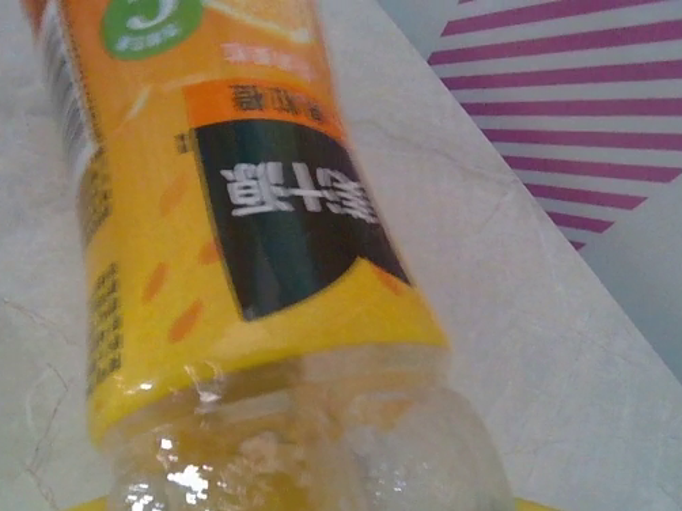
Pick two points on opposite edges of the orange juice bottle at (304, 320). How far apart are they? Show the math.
True size ≈ 4.8 cm
Edge pixels: (88, 352), (426, 303)
Apparent size = √((426 - 88)² + (352 - 303)²) = 342 px
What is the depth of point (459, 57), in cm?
18.0
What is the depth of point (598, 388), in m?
0.145
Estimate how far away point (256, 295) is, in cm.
6.6
